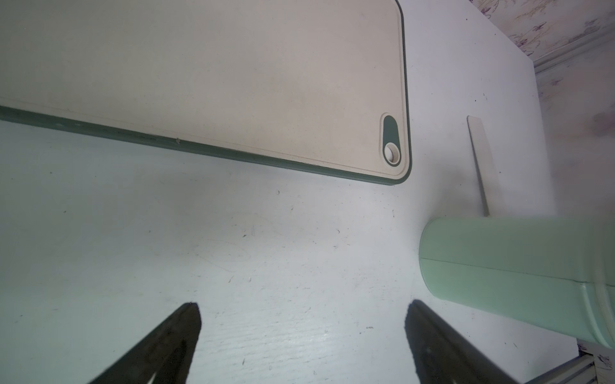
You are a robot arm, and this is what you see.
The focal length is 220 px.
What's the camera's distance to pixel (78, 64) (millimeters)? Roughly 152 millimeters from the viewpoint.
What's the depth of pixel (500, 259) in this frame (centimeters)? Pixel (500, 259) sits about 21.3 centimeters away.
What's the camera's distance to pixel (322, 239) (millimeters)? About 221 millimeters.
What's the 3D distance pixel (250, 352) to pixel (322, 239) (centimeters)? Straight line: 11.0 centimeters.
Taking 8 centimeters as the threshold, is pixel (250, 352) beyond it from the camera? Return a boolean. True
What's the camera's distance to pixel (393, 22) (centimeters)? It's about 32.6 centimeters away.
